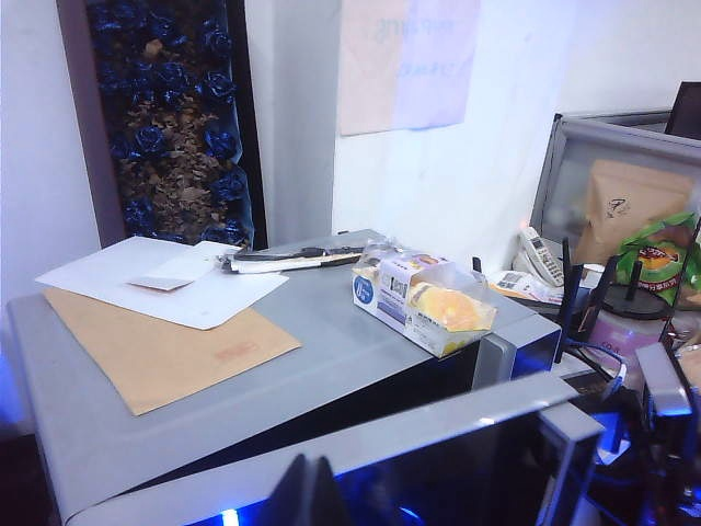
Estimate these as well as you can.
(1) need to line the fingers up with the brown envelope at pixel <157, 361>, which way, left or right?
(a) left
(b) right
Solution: a
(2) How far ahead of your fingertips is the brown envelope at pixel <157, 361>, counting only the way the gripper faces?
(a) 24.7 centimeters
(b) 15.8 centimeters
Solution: a
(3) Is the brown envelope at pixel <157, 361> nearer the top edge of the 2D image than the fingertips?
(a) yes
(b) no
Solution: a
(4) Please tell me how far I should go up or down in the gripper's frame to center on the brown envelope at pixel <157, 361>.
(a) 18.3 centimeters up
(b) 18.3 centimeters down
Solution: b
